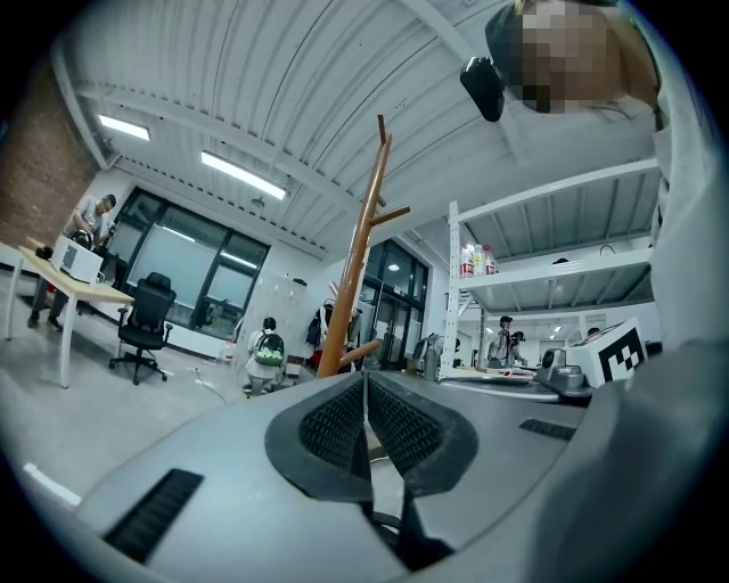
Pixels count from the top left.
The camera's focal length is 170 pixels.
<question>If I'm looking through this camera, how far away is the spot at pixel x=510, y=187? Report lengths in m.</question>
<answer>1.45</answer>
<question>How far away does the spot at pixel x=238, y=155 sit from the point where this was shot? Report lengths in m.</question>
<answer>1.66</answer>
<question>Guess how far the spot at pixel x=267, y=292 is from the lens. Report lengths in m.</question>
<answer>2.75</answer>
